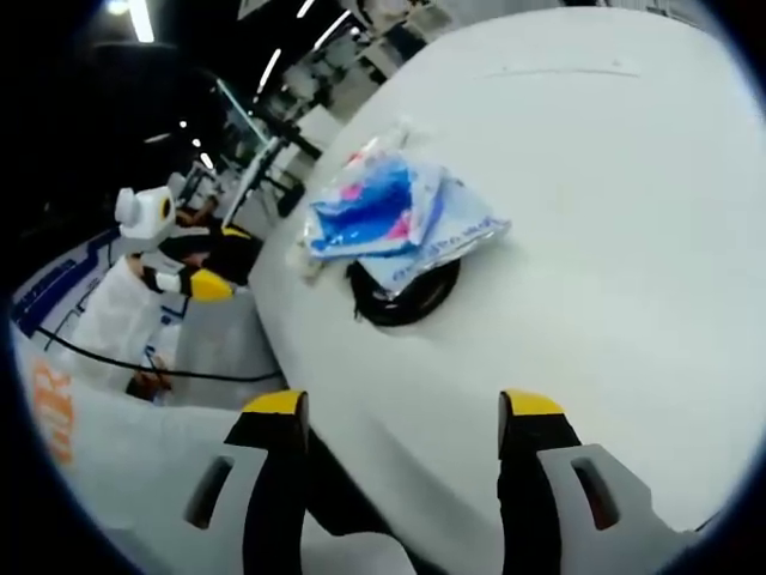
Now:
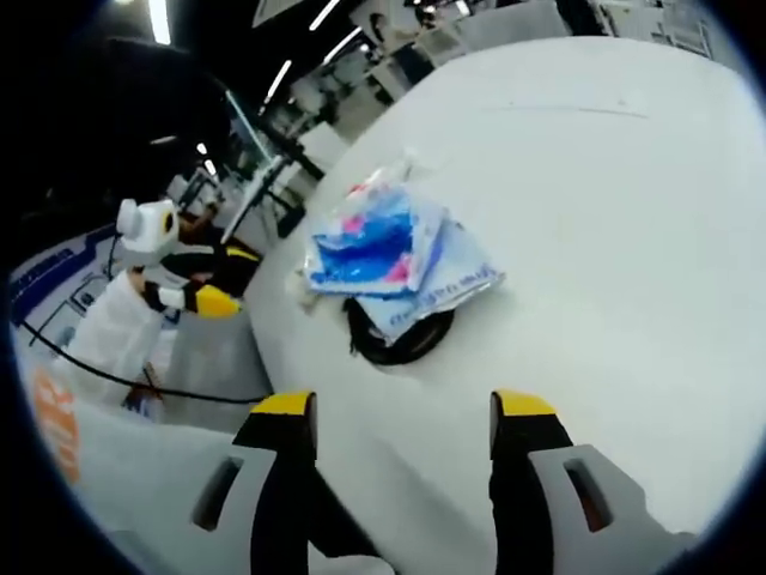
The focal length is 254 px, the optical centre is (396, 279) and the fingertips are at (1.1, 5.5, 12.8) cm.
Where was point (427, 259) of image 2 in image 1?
[428, 215]
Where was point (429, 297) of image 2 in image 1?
[431, 249]
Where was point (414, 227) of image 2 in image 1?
[413, 183]
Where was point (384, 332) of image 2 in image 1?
[387, 288]
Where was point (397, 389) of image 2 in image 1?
[402, 352]
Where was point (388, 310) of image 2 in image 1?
[390, 267]
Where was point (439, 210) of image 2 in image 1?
[438, 169]
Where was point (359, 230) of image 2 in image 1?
[358, 195]
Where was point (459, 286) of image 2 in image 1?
[462, 237]
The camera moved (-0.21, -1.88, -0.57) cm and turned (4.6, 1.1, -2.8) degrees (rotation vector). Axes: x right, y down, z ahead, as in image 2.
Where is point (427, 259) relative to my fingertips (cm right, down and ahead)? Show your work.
In image 1: (428, 215)
Lens distortion: too large to triangulate
Estimated depth ≈ 21.4 cm
Right of the camera = (x − centre x) × depth / focal length = (427 − 396) × 21.4 / 254 = 2.6 cm
Down from the camera = (y − centre y) × depth / focal length = (259 − 279) × 21.4 / 254 = -1.7 cm
Offset = (right, down, depth) − fingertips = (2.6, -1.7, 21.4) − (1.1, 5.5, 12.8) = (1.5, -7.2, 8.6) cm
Between the fingers? no
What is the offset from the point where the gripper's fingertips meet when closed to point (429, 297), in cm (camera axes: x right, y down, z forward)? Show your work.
In image 1: (431, 249)
Lens distortion: small
Corrected for the turn = (431, 249) rotated by (-4.6, -1.1, 2.8) degrees = (427, 271)
Disparity in y = 271 − 297 = -26 px
Pixels from centre = 271 − 279 = -8 px
Depth = (focal length × move down − pixels from centre × move ahead) / disparity = (254 × (-1.88) − (-8) × (-0.57)) / (-26) = (-477.52 − 4.56) / (-26) = -482.08 / (-26) = 18.5 cm
Right of the camera = (x − centre x) × depth / focal length = (429 − 396) × 18.5 / 254 = 2.4 cm
Down from the camera = (y − centre y) × depth / focal length = (297 − 279) × 18.5 / 254 = 1.3 cm
Offset = (right, down, depth) − fingertips = (2.4, 1.3, 18.5) − (1.1, 5.5, 12.8) = (1.3, -4.2, 5.7) cm
Between the fingers? no
